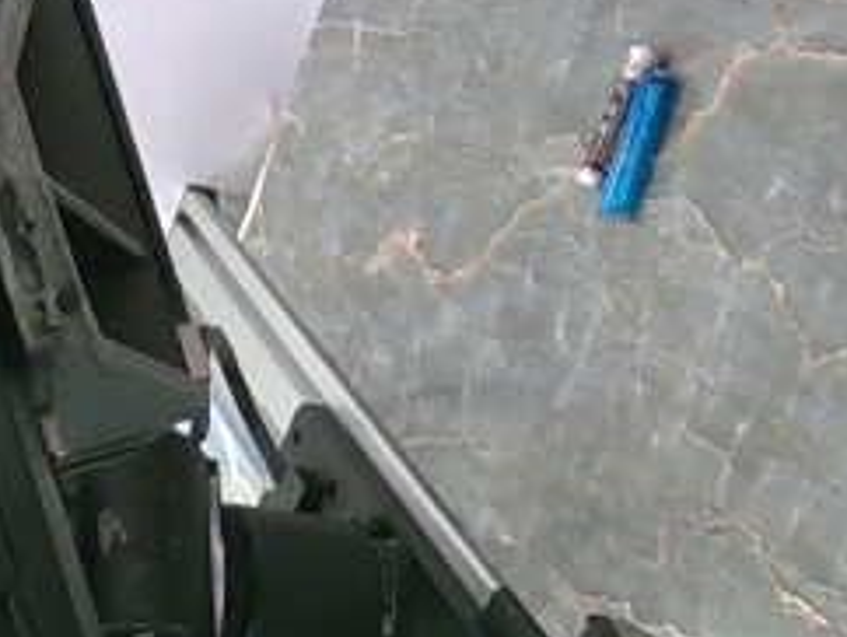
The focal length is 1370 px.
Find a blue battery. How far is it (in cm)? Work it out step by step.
Location: (659, 92)
Opposite edges: (613, 219), (666, 67)
Apparent size = sqrt((666 - 613)**2 + (219 - 67)**2) = 161 px
Real size ~ 4.5 cm
Depth = focal length * real size / apparent size = 1370 * 4.5 / 161 = 38.3 cm
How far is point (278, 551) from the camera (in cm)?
44.9
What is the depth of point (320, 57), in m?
0.609
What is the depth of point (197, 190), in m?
0.715
